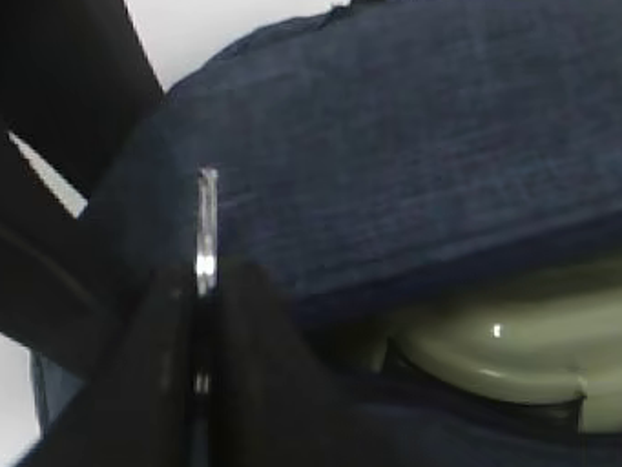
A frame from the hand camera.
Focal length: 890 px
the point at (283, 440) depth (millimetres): 81
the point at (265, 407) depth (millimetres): 86
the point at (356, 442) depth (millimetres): 81
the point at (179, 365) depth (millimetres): 93
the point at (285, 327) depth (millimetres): 101
